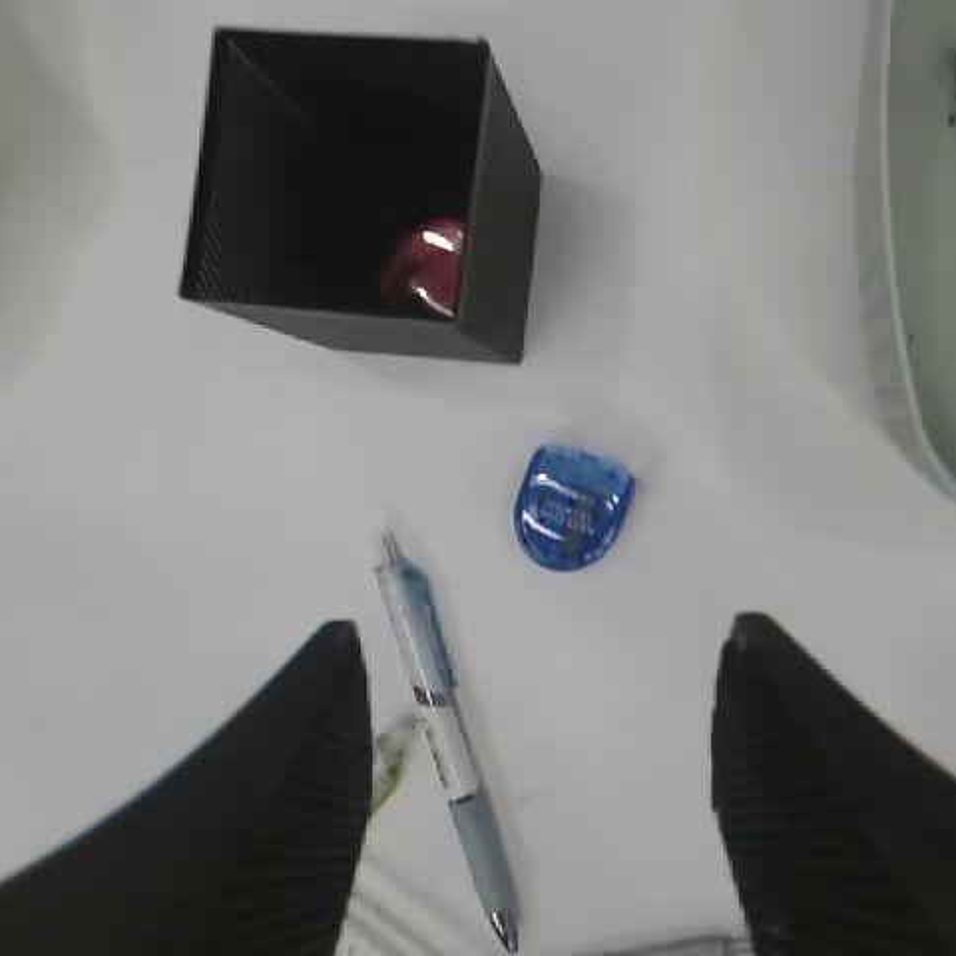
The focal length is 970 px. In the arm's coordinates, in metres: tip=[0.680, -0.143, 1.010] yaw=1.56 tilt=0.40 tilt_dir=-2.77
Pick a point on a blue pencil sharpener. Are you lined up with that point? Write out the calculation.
Blue pencil sharpener: at (572, 510)
Going straight down, the gripper lands at: (617, 482)
Gap right in the picture ≈ -0.015 m
Gap up in the picture ≈ -0.009 m
Picture right, in the arm's axes = (cos(yaw), sin(yaw)) = (cos(1.56), sin(1.56)) = (0.011, 1.000)
Picture up, in the arm's axes = (-sin(yaw), cos(yaw)) = (-1.000, 0.011)
Move = gap right × picture right + gap up × picture up = -0.015 × (0.011, 1.000) + (-0.009) × (-1.000, 0.011) = (0.009, -0.015) m
New position = tip + move = (0.680, -0.143) + (0.009, -0.015) = (0.689, -0.158) m
Length of the move = √(0.009² + (-0.015)²) = 0.017 m
Lined up (within 0.02 m)? 0.017 < 0.02, so yes
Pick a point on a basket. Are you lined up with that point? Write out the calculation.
Basket: at (883, 299)
Going straight down, the gripper lands at: (617, 482)
Gap right in the picture ≈ 0.071 m
Gap up in the picture ≈ 0.054 m
Picture right, in the arm's axes = (cos(yaw), sin(yaw)) = (cos(1.56), sin(1.56)) = (0.011, 1.000)
Picture up, in the arm's axes = (-sin(yaw), cos(yaw)) = (-1.000, 0.011)
Move = gap right × picture right + gap up × picture up = 0.071 × (0.011, 1.000) + 0.054 × (-1.000, 0.011) = (-0.053, 0.072) m
New position = tip + move = (0.680, -0.143) + (-0.053, 0.072) = (0.627, -0.071) m
Length of the move = √((-0.053)² + 0.072²) = 0.089 m
Lined up (within 0.02 m)? 0.089 ≥ 0.02, so no
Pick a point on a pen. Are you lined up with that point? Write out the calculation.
Pen: at (439, 735)
Going straight down, the gripper lands at: (617, 482)
Gap right in the picture ≈ -0.060 m
Gap up in the picture ≈ -0.088 m
Picture right, in the arm's axes = (cos(yaw), sin(yaw)) = (cos(1.56), sin(1.56)) = (0.011, 1.000)
Picture up, in the arm's axes = (-sin(yaw), cos(yaw)) = (-1.000, 0.011)
Move = gap right × picture right + gap up × picture up = -0.060 × (0.011, 1.000) + (-0.088) × (-1.000, 0.011) = (0.087, -0.061) m
New position = tip + move = (0.680, -0.143) + (0.087, -0.061) = (0.767, -0.204) m
Length of the move = √(0.087² + (-0.061)²) = 0.106 m
Lined up (within 0.02 m)? 0.106 ≥ 0.02, so no
